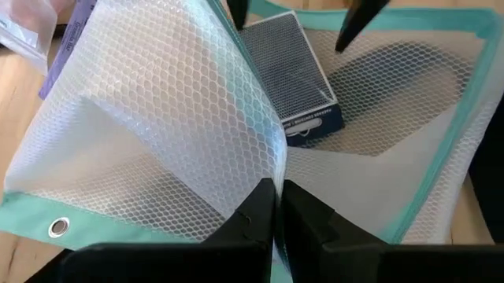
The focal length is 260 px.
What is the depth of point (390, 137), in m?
0.211
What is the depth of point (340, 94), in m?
0.220
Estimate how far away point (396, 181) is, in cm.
20.3
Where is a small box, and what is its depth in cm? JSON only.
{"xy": [295, 75], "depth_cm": 21.5}
